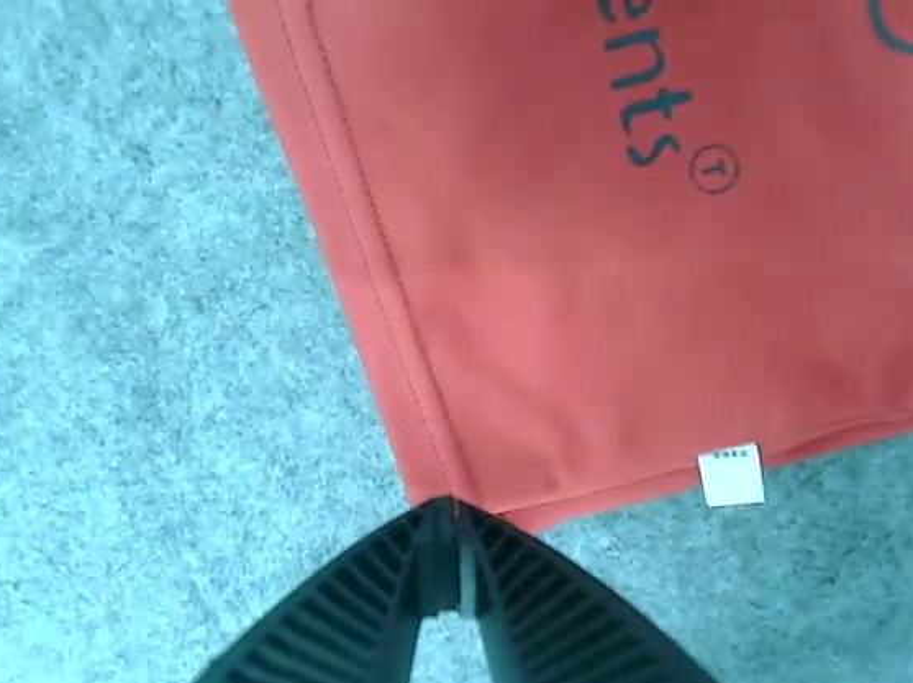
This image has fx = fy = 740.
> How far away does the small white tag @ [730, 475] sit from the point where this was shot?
194 millimeters
